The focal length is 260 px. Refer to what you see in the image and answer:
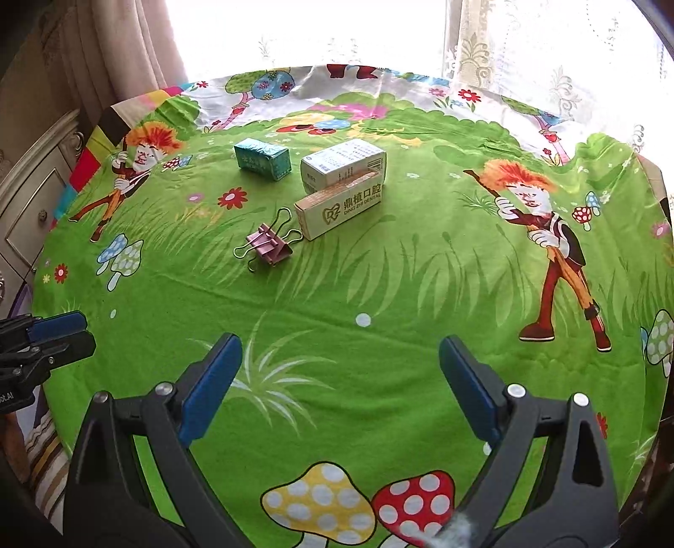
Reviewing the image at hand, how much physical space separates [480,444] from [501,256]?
0.149 meters

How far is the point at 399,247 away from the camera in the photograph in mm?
202

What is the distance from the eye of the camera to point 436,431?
0.119m

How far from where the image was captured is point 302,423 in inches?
5.07

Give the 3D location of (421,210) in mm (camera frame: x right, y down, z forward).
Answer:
(74, -47, 227)

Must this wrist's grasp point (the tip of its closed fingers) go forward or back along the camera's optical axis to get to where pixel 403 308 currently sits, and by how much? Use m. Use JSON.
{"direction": "forward", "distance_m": 0.041}

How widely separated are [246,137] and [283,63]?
0.852 feet

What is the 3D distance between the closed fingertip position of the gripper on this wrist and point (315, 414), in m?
0.055

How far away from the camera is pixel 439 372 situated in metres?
0.141

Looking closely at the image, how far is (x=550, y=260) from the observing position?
18.3 cm

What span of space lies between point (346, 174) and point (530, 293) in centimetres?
18.2

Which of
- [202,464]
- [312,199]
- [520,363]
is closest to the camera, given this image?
[202,464]

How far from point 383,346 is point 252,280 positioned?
10.8 cm

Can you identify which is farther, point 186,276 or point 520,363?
point 186,276

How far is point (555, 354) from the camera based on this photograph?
13.4cm

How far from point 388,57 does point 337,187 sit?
1.407ft

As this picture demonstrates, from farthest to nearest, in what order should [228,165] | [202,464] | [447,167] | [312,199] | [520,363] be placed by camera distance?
[228,165] > [447,167] > [312,199] > [520,363] > [202,464]

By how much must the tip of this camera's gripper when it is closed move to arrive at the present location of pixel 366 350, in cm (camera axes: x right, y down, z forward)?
(1.5, 1.9, 2.5)

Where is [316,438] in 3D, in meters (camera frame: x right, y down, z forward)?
(-0.014, 0.101, 0.123)

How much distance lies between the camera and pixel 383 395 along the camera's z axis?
0.137 meters

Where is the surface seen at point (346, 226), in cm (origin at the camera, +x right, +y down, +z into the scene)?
(0.5, -3.0, 21.9)

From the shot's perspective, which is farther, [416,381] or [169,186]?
[169,186]

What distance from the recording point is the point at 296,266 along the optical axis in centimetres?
19.5

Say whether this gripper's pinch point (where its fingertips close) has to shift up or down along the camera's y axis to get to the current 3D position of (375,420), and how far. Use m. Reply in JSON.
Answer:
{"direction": "down", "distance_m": 0.054}

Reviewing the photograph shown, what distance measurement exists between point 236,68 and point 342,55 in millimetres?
257

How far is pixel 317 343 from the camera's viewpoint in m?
0.159
